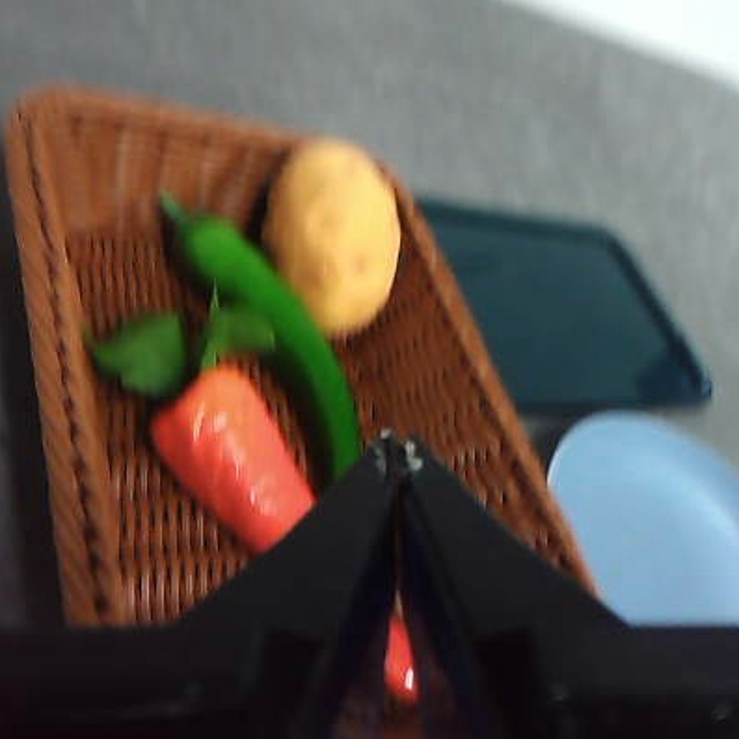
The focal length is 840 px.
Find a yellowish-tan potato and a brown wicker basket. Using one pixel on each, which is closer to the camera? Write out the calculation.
Yellowish-tan potato: pixel (332, 233), depth ~ 37.4 cm
Brown wicker basket: pixel (49, 311), depth ~ 28.4 cm
Comparison: 28.4 < 37.4
Answer: brown wicker basket
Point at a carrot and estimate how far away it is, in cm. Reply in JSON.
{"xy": [229, 453], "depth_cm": 30.4}
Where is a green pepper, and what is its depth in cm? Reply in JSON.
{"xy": [274, 324], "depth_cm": 36.5}
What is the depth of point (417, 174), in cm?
57.3
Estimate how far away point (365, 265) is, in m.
0.38
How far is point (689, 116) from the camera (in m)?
0.96
